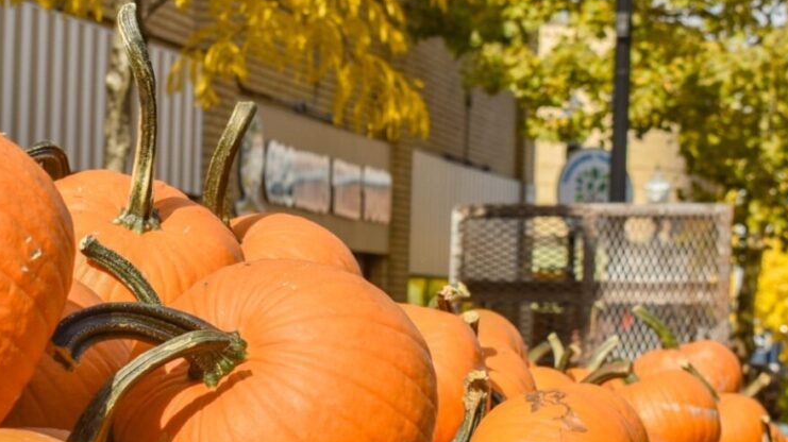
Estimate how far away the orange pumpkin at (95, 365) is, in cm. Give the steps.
Opposite edges: (85, 285), (14, 428)
Real size ≈ 20.8 cm
Size in the image = √((85 - 14)² + (428 - 285)²) = 160 px
Focal length ≈ 1740 px
Depth = focal length × real size / size in the image = 1740 × 20.8 / 160 = 226.2 cm
